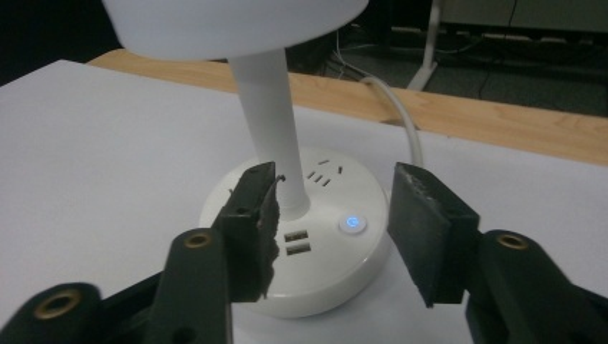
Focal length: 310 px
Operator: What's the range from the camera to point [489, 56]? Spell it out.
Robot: One hundred seventy centimetres.
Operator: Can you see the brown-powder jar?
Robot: No.
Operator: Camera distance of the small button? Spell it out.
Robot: Eighteen centimetres.
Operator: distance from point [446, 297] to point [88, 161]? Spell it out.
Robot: Thirty-three centimetres.
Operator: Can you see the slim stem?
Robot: Yes.
